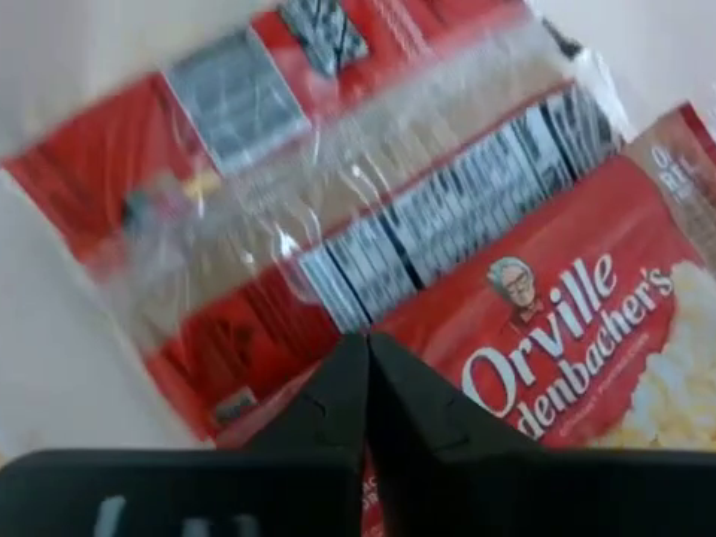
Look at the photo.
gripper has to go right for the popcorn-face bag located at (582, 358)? yep
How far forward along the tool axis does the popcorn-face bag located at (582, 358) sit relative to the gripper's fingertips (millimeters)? 9
